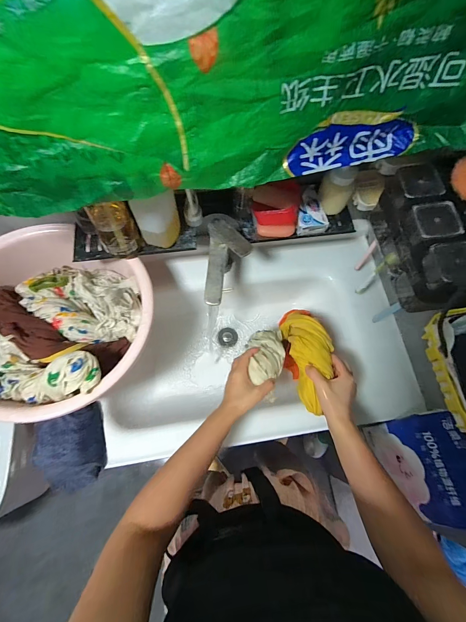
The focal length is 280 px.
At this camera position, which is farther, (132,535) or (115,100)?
(132,535)

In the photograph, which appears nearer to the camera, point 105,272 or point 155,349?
point 105,272

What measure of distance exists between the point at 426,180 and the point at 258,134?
0.973 ft

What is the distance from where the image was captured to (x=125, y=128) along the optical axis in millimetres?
294

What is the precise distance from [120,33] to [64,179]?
172mm

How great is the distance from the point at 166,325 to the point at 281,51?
632 mm

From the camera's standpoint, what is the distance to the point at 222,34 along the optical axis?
0.764ft

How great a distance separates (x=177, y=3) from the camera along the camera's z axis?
0.703ft

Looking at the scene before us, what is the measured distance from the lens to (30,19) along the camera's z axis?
8.36 inches

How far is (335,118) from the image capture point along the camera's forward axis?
1.085ft

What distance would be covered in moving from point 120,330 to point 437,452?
0.64m

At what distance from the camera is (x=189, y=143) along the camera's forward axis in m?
0.32

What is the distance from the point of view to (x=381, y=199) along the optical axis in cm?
49.7

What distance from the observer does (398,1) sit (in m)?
0.24

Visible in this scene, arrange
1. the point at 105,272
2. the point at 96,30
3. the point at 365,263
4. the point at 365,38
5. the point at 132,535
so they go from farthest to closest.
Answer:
1. the point at 365,263
2. the point at 105,272
3. the point at 132,535
4. the point at 365,38
5. the point at 96,30

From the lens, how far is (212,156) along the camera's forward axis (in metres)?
0.34

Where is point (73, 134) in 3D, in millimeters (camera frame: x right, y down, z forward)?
(-164, -183, 293)

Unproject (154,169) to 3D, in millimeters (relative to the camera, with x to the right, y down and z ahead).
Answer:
(-93, -168, 336)

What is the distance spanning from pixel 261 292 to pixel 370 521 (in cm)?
54.8

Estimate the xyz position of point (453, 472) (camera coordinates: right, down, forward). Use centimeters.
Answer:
(38.0, 27.9, 49.0)

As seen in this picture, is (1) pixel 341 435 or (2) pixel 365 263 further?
(2) pixel 365 263

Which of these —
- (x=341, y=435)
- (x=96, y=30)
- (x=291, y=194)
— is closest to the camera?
(x=96, y=30)

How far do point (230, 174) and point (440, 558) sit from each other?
53.8 cm
